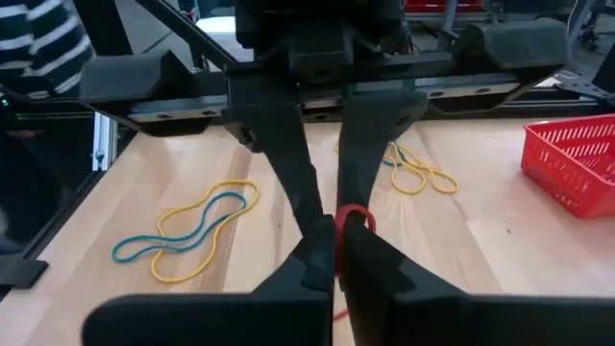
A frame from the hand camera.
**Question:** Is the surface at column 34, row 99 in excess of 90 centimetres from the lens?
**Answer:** No.

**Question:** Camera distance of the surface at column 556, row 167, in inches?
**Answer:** Approx. 12.8 inches.

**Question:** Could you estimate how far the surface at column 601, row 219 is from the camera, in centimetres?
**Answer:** Approx. 31.8 centimetres.

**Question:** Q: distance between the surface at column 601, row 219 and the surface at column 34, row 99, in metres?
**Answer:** Approx. 0.799 metres.

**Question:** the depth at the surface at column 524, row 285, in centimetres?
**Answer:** Approx. 26.1 centimetres.

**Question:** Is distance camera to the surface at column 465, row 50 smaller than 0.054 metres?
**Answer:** No.

